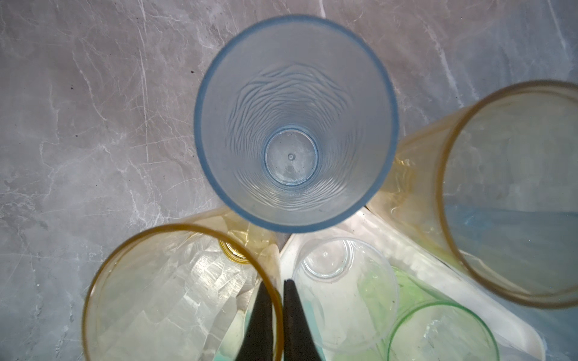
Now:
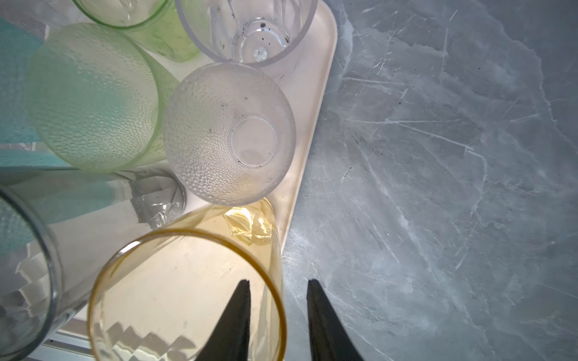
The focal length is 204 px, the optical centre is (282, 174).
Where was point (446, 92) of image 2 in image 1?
out of view
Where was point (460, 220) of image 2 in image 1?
out of view
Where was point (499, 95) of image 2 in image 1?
out of view
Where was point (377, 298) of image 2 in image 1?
out of view
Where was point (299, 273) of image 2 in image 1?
out of view
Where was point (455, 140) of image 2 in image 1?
out of view
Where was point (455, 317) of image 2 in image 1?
out of view
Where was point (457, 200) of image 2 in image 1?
out of view
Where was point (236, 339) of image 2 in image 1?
on the gripper
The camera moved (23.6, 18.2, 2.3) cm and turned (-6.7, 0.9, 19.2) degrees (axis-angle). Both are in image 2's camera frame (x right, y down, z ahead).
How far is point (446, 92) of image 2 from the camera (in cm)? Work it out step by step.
In image 1: out of view, so can't triangulate
Depth by eye ≈ 21.0 cm
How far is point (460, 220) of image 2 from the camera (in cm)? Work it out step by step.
In image 1: out of view, so can't triangulate
Depth by eye ≈ 22.4 cm
